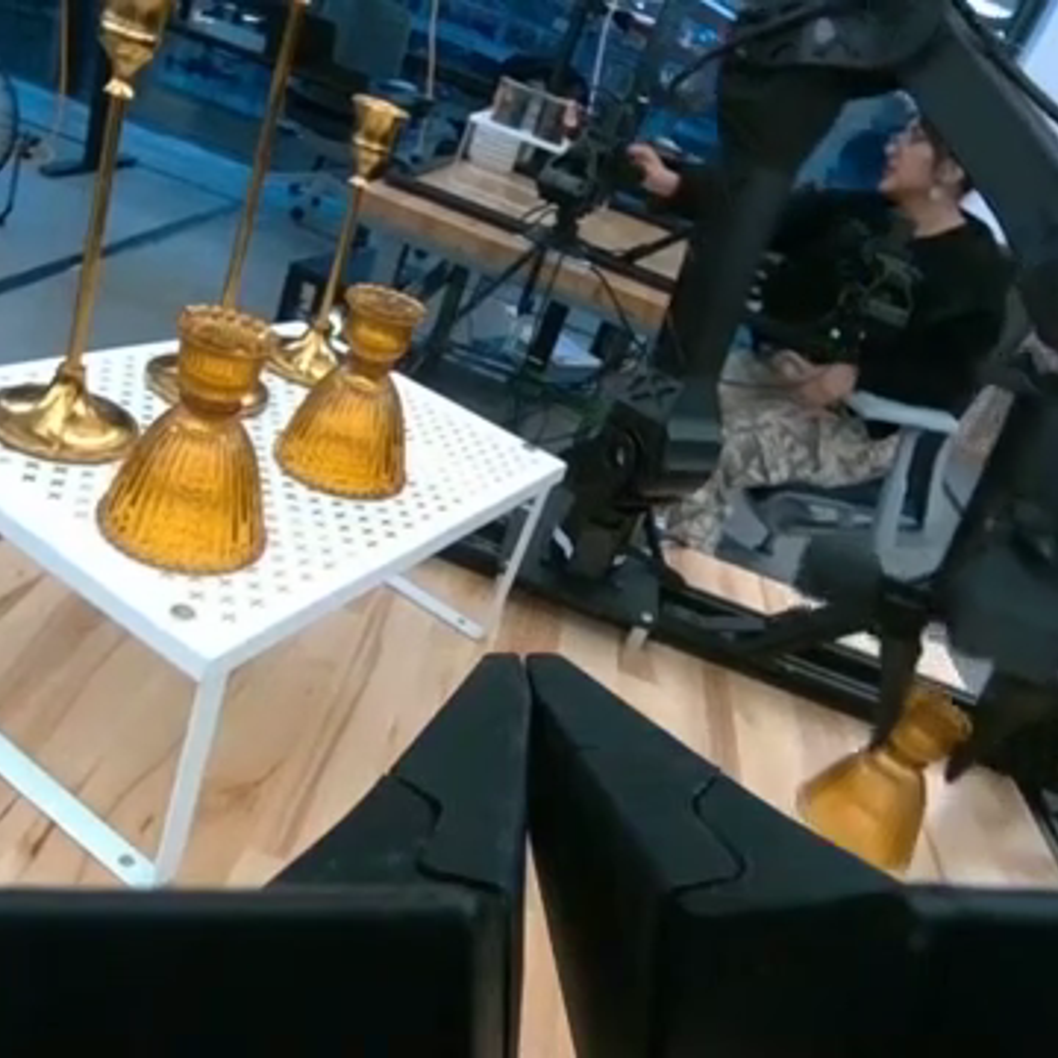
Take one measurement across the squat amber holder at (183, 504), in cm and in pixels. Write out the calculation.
Actual span ≈ 10.6 cm
Opposite edges: (164, 568), (267, 328)
Span in the image = sqrt((267 - 164)^2 + (568 - 328)^2) = 261 px
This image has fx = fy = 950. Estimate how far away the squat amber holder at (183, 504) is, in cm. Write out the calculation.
Distance = focal length * actual span / span in the image = 950 * 10.6 / 261 = 38.6 cm
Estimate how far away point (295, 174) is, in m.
4.756
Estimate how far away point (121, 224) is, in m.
3.917
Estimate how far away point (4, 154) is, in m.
3.478
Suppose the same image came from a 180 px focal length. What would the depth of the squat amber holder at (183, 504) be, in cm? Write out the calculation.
Distance = focal length * actual span / span in the image = 180 * 10.6 / 261 = 7.3 cm
